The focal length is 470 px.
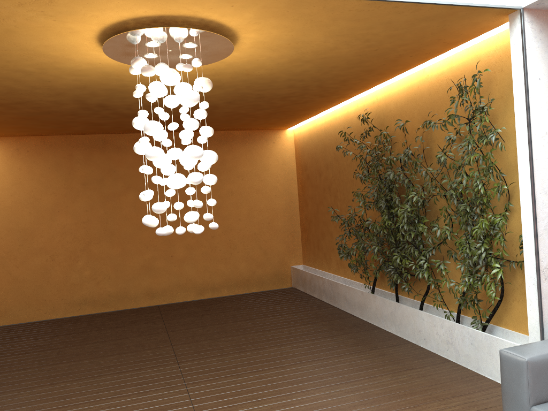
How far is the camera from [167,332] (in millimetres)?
6401

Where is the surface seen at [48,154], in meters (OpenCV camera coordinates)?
(-3.69, -0.83, 7.78)

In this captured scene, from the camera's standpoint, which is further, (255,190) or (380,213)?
(255,190)

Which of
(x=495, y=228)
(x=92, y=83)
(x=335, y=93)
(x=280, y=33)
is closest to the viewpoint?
(x=280, y=33)

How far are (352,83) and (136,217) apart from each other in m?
4.51

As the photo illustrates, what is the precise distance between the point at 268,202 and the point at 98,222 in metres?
3.03

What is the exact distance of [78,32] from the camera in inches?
134

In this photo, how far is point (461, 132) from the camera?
4.63 meters

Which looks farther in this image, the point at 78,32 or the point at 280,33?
the point at 280,33

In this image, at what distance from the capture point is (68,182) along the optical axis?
25.8ft

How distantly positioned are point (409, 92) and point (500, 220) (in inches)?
83.1

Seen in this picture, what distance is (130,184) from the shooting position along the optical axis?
8.16 meters

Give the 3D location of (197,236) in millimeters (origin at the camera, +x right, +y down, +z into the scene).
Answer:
(-1375, 560, 8496)

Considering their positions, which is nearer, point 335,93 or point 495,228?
point 495,228

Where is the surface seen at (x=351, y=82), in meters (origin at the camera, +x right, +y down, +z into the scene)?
(0.91, -1.44, 5.56)

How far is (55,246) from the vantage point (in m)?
7.80

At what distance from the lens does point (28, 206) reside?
7.68m

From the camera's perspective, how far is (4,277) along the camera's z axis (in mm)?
7574

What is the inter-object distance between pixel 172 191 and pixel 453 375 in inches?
117

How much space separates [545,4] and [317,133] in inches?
184

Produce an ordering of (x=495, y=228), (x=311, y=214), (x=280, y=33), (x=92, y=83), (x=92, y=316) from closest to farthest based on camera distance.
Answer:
1. (x=280, y=33)
2. (x=495, y=228)
3. (x=92, y=83)
4. (x=92, y=316)
5. (x=311, y=214)

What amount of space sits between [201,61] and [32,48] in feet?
4.27

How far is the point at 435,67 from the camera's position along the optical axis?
492cm
